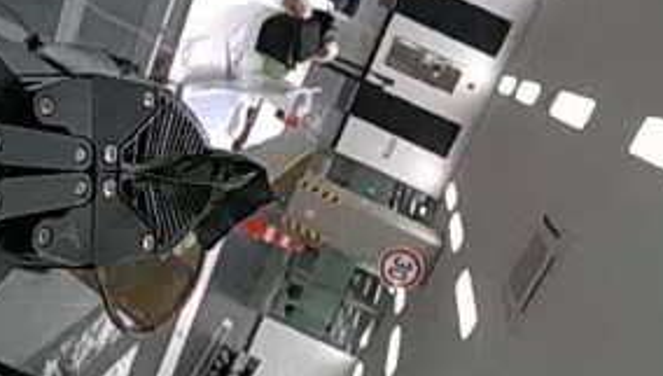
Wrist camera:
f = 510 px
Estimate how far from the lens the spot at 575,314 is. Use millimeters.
3165 mm

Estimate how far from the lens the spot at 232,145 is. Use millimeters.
1625 mm

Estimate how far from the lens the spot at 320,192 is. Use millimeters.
7724 mm

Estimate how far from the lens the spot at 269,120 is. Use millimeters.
1934 mm

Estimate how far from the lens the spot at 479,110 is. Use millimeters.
9218 mm

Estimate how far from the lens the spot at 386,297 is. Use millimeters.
10150 mm

